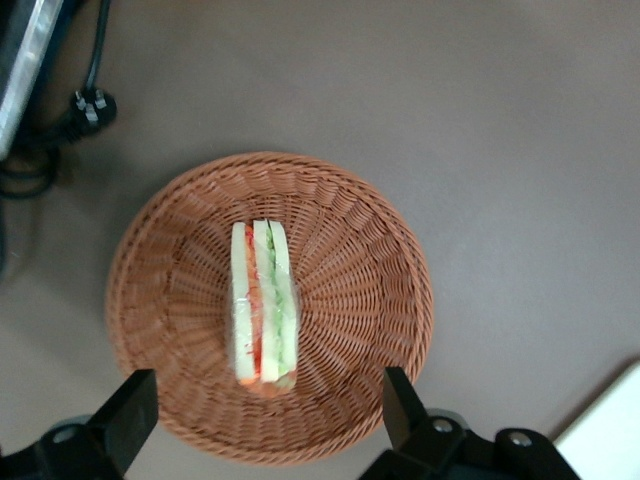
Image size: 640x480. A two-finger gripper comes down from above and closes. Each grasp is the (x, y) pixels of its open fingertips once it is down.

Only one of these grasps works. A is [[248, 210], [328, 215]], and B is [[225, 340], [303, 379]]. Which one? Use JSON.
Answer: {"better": "B", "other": "slips"}

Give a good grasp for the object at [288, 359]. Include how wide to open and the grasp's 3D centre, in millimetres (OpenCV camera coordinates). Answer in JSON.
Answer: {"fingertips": [[221, 310], [314, 325]], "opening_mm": 74, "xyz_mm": [-43, 58, 309]}

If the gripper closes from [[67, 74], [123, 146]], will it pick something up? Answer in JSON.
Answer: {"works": false, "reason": "blocked"}

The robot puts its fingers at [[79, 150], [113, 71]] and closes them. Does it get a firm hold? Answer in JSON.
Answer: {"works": true}

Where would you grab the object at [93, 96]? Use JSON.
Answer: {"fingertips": [[75, 132], [105, 83]]}

